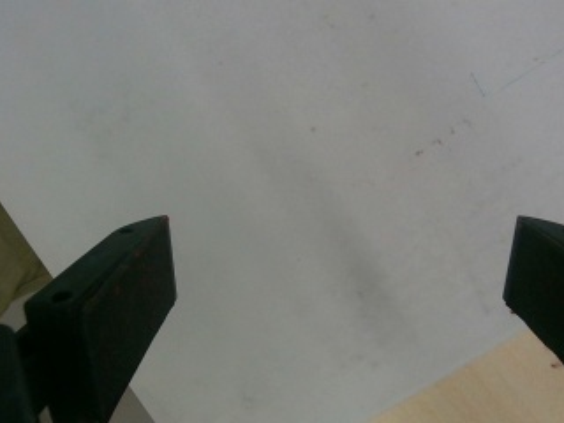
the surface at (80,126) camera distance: 21.0 centimeters
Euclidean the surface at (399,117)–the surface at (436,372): 14.2 centimeters
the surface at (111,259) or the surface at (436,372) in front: the surface at (111,259)
